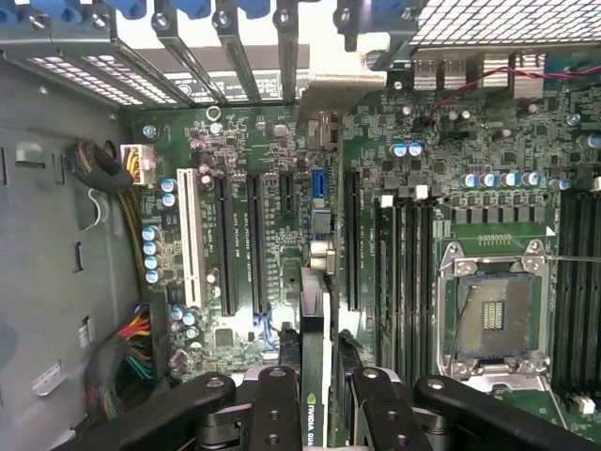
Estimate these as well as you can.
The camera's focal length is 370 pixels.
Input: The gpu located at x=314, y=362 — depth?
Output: 5 in
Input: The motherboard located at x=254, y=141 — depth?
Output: 9 in
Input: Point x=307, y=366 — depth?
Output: 5 in
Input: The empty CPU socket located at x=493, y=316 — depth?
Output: 10 in
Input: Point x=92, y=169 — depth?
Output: 7 in
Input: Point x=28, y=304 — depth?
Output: 6 in
